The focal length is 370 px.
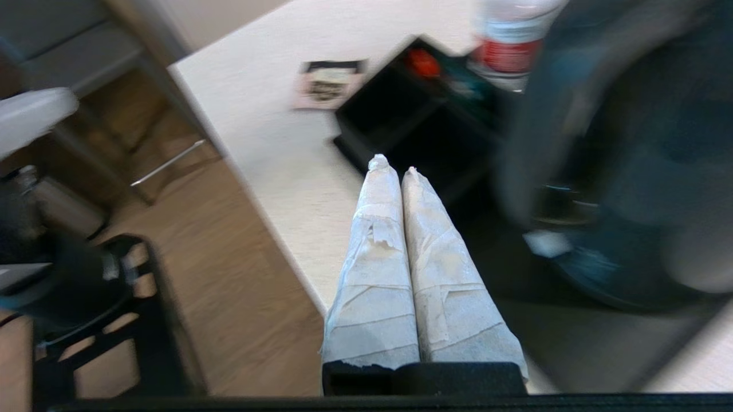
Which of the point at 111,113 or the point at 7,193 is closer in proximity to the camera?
the point at 7,193

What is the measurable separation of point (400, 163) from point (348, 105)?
0.082 m

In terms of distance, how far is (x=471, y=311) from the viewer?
3.25 inches

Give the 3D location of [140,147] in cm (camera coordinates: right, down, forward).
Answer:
(-105.2, -26.9, 168.1)

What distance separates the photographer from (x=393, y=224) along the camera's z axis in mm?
106

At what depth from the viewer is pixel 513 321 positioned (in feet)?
0.939

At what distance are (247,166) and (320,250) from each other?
15.9cm

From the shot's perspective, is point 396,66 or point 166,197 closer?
point 396,66

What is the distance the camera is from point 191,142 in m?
1.623

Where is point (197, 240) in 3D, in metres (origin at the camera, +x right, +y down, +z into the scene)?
(-0.641, 0.126, 1.376)

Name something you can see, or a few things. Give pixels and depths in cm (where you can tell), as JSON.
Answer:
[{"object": "pale-pink tea sachet", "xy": [330, 83], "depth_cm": 49.6}, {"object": "matte-black kettle", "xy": [618, 160]}]

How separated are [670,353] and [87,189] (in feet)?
6.659

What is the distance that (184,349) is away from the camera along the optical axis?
36.9 cm

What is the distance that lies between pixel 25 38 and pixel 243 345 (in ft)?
4.372

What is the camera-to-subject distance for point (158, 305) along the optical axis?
390mm

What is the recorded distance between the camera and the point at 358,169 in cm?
40.2

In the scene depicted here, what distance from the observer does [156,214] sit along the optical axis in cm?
147.7

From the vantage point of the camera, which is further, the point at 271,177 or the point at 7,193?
the point at 271,177
